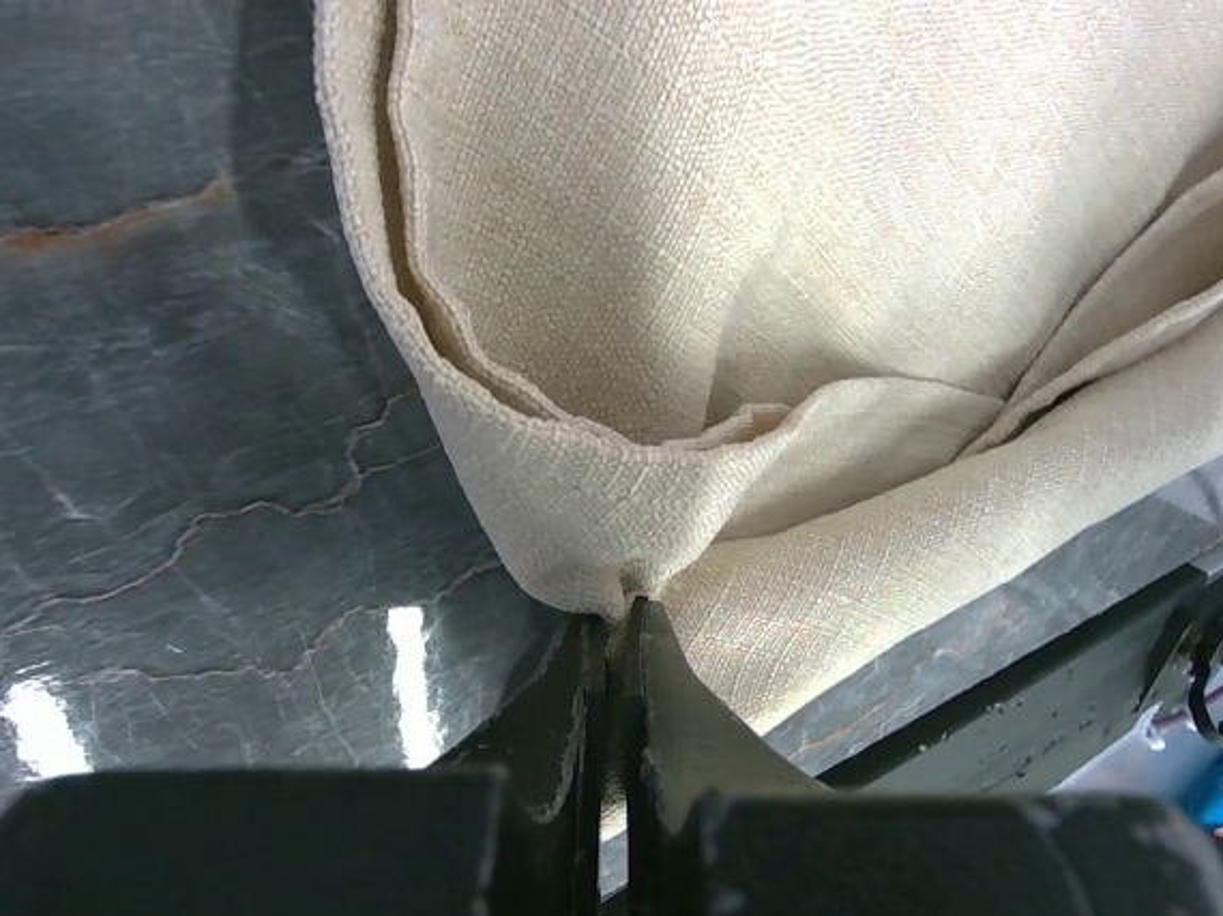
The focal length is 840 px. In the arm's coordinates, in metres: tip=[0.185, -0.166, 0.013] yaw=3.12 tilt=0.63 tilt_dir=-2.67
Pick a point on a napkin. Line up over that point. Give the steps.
Napkin: at (788, 258)
Where the gripper would land: (589, 593)
Error right in the image ≈ 0.037 m
Error up in the image ≈ 0.057 m
Image right, in the arm's axes = (cos(yaw), sin(yaw)) = (cos(3.12), sin(3.12)) = (-1.000, 0.022)
Image up, in the arm's axes = (-sin(yaw), cos(yaw)) = (-0.022, -1.000)
Move = error right * image right + error up * image up = 0.037 * (-1.000, 0.022) + 0.057 * (-0.022, -1.000) = (-0.038, -0.056) m
New position = tip + move = (0.185, -0.166) + (-0.038, -0.056) = (0.147, -0.222) m
Length of the move = sqrt((-0.038)^2 + (-0.056)^2) = 0.068 m
Already lined up (within 0.02 m)? 0.068 >= 0.02, so no
